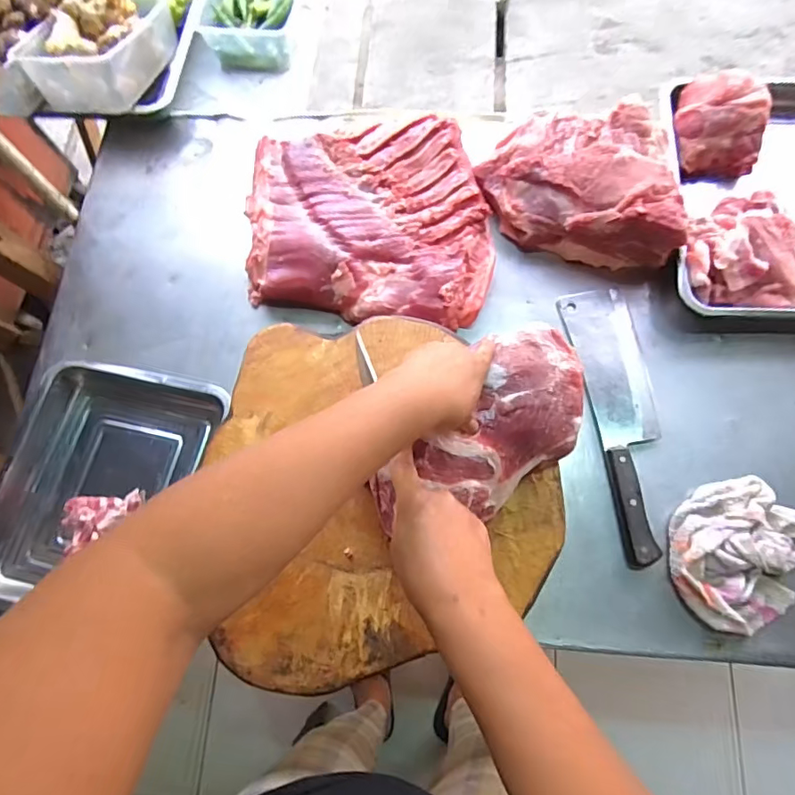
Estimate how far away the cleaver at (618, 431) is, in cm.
64.8
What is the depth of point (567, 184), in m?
0.664
